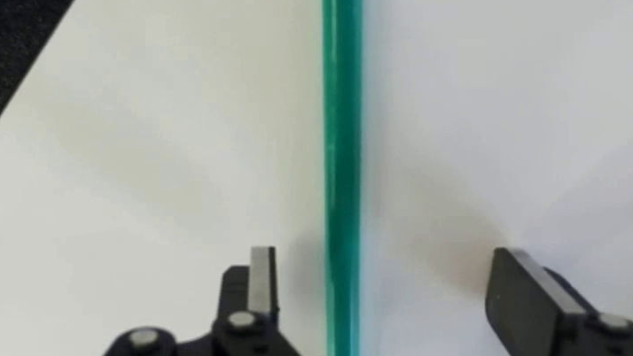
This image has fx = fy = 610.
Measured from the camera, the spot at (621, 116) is 15.2 cm away.
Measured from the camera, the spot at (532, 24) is 14.6 cm away.
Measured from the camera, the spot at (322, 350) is 17.7 cm away.
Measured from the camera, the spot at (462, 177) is 15.9 cm away.
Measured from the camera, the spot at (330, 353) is 17.4 cm away.
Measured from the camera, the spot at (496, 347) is 17.3 cm away.
